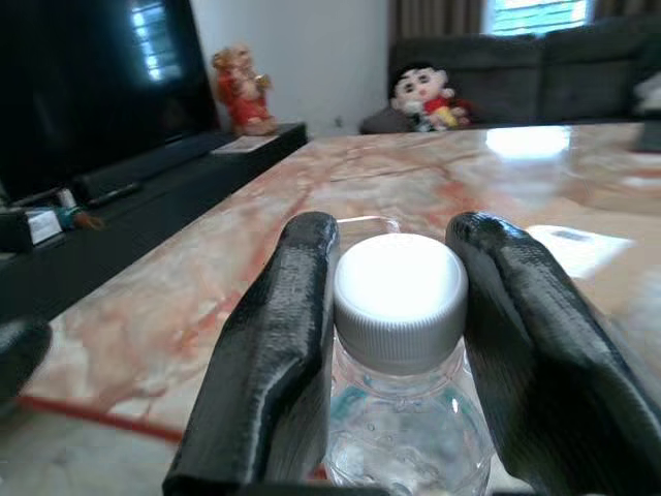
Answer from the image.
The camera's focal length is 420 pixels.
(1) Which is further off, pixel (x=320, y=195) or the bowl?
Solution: I can't tell, because I don't see any bowl.
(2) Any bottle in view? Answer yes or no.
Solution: yes
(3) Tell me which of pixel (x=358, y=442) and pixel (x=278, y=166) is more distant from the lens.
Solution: pixel (x=278, y=166)
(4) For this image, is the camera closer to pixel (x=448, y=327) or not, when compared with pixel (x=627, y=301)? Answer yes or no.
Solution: yes
